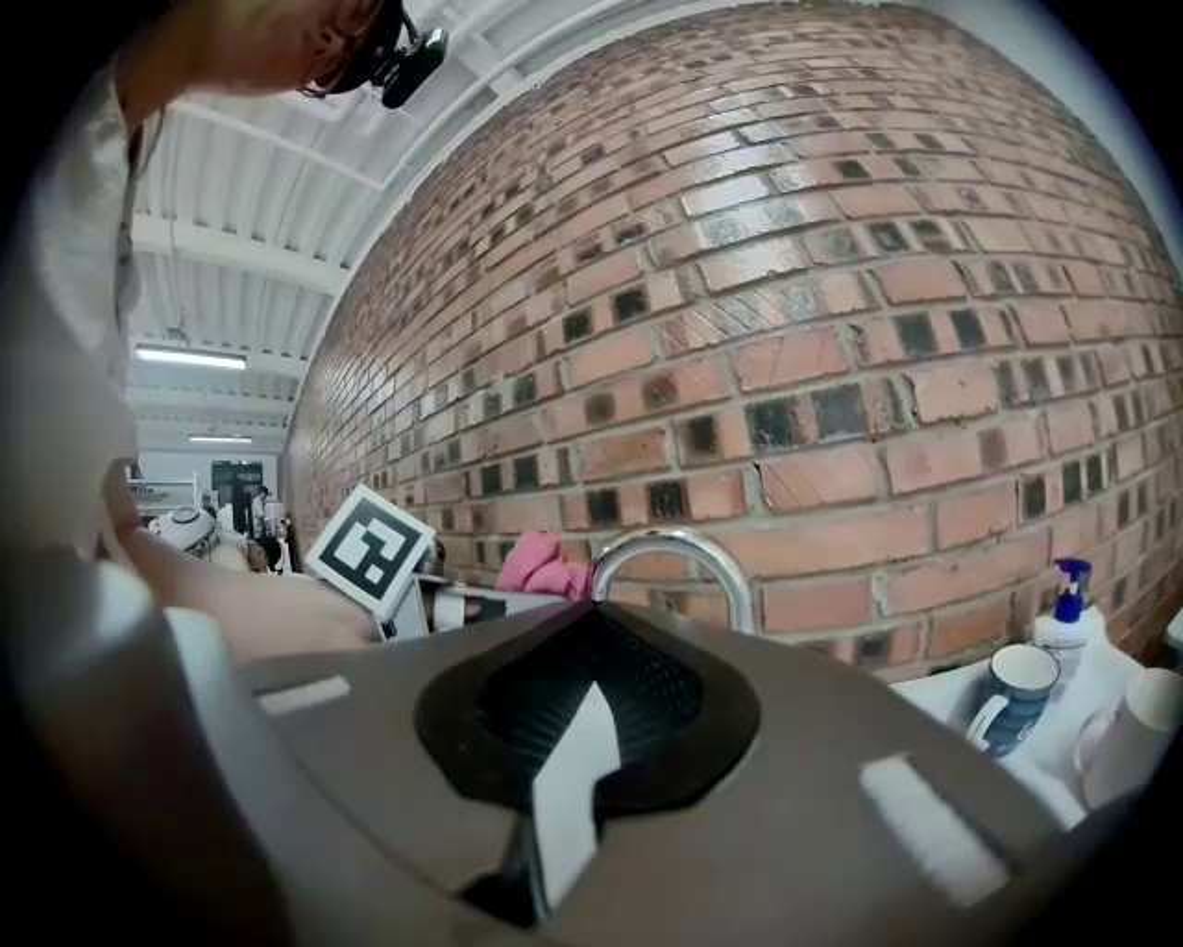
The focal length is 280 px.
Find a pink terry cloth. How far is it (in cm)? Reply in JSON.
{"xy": [536, 566], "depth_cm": 22.1}
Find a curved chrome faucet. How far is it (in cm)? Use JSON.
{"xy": [688, 544], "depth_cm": 20.0}
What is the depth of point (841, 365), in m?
0.205
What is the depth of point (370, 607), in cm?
12.8
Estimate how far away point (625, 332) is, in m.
0.316
